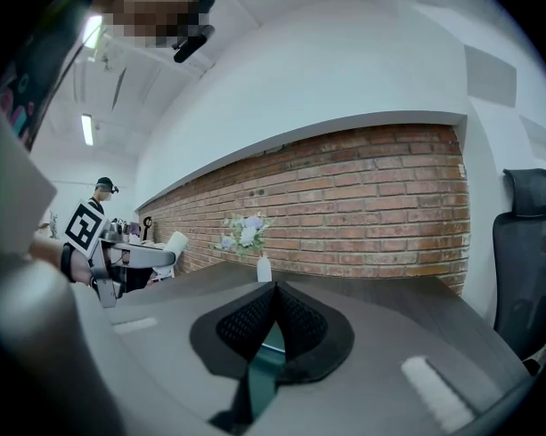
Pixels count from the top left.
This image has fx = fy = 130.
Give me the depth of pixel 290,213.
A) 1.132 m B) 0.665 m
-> B
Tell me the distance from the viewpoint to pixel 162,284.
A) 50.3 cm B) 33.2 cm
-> A
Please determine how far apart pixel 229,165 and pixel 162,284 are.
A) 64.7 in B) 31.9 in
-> B
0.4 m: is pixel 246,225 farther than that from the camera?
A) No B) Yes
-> B
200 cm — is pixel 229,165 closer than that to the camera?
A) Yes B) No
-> A
